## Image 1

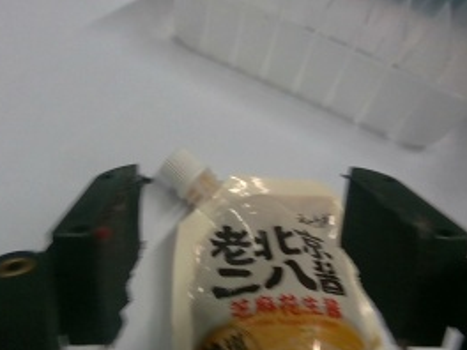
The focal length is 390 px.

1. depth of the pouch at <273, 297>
~15.1 centimeters
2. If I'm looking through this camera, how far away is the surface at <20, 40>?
~25.1 centimeters
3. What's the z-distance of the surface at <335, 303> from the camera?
~15.7 centimeters
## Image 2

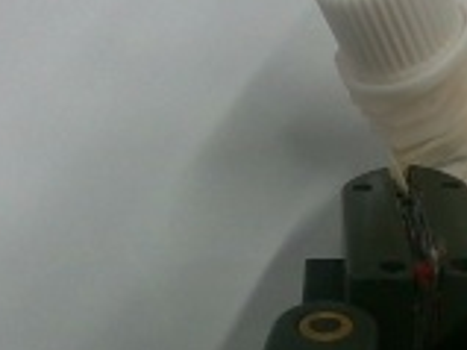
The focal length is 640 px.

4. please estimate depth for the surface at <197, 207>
~11.9 centimeters
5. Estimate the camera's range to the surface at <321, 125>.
~12.1 centimeters
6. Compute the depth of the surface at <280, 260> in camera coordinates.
~11.3 centimeters
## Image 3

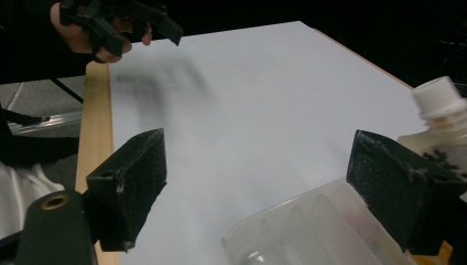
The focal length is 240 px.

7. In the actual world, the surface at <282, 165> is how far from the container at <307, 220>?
~9.7 centimeters
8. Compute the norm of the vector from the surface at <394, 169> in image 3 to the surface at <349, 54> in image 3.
~52.6 centimeters
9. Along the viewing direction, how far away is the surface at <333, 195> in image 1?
~22.6 centimeters
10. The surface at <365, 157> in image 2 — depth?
~11.8 centimeters
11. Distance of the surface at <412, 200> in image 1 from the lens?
~8.7 centimeters
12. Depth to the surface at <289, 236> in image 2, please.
~11.4 centimeters
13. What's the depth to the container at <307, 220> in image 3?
~20.9 centimeters
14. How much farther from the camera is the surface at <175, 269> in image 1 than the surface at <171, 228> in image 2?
3.8 centimeters
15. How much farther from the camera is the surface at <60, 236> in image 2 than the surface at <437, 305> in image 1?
4.4 centimeters
